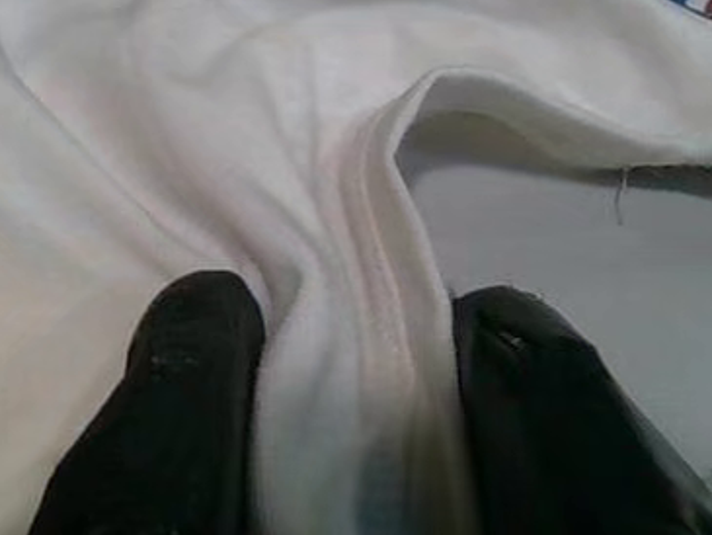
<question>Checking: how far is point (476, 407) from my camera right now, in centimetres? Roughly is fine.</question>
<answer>The picture puts point (476, 407) at a depth of 8cm.</answer>
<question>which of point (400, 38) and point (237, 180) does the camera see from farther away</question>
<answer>Measured from the camera, the farther of point (400, 38) and point (237, 180) is point (400, 38).</answer>
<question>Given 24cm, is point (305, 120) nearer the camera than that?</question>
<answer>yes</answer>
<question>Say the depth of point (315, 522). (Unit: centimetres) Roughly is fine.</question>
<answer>The camera sees point (315, 522) at a depth of 8cm.</answer>
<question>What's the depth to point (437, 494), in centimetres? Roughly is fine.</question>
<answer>The camera is separated from point (437, 494) by 8cm.</answer>
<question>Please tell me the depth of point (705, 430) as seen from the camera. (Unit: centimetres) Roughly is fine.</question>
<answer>The camera sees point (705, 430) at a depth of 10cm.</answer>
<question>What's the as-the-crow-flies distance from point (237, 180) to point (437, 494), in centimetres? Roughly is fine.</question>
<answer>Straight-line distance, point (237, 180) to point (437, 494): 5cm.</answer>
